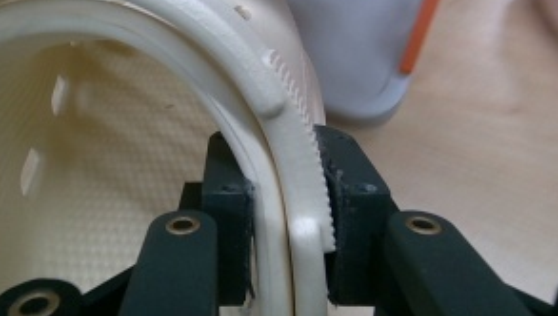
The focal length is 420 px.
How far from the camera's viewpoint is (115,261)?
0.533 feet

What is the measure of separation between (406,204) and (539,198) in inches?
2.24

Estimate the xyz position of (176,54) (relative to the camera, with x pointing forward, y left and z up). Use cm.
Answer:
(7.8, 2.0, 2.0)

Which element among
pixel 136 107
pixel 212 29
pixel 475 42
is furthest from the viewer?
pixel 475 42

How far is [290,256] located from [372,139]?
0.14 meters

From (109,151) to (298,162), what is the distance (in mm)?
123

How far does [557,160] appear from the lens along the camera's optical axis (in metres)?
0.20

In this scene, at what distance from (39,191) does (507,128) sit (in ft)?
0.71

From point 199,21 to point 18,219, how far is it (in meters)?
0.13

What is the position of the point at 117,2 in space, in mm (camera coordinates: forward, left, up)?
(75, 31, 29)

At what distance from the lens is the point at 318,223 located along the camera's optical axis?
0.08 metres

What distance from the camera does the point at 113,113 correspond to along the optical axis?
0.18 m

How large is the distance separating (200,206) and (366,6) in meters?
0.19

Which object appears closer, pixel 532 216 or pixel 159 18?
pixel 159 18

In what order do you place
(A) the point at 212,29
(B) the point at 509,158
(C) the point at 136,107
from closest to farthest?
1. (A) the point at 212,29
2. (C) the point at 136,107
3. (B) the point at 509,158

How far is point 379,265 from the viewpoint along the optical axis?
3.12 inches

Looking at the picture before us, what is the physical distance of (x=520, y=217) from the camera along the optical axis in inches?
7.48

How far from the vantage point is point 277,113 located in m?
0.08

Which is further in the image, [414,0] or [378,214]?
[414,0]

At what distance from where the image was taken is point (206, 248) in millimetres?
67

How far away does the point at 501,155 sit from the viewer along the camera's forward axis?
0.667 ft

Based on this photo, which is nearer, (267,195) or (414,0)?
(267,195)

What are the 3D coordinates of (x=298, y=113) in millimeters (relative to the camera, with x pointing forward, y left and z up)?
(80, -4, 9)
